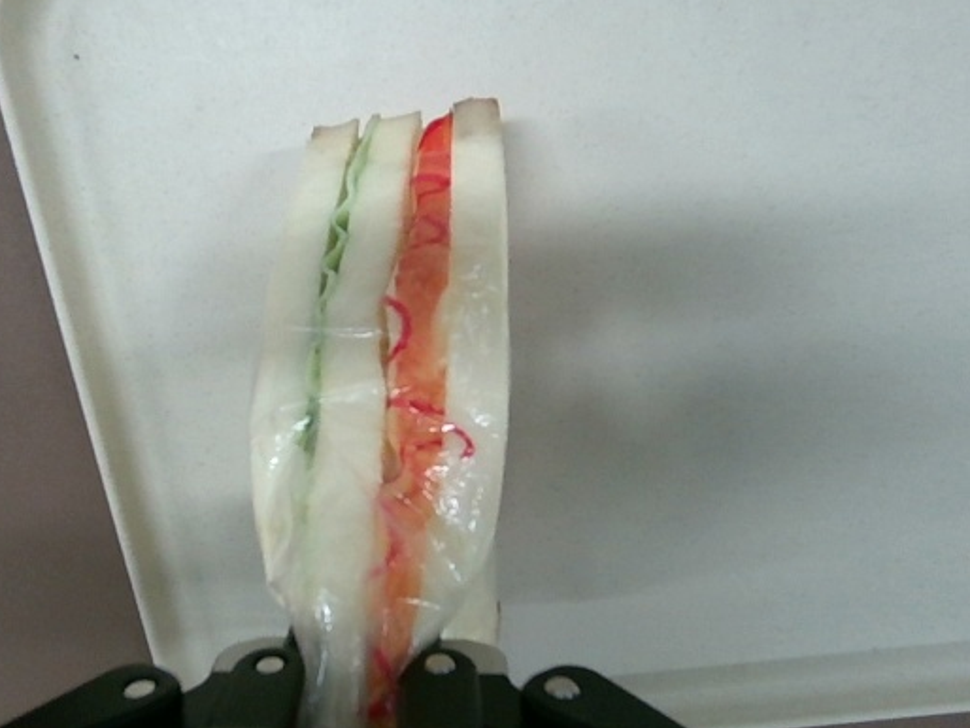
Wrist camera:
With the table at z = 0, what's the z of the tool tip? around 7.1 cm
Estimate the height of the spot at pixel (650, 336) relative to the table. around 0.0 cm
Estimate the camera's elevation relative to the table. around 21.1 cm
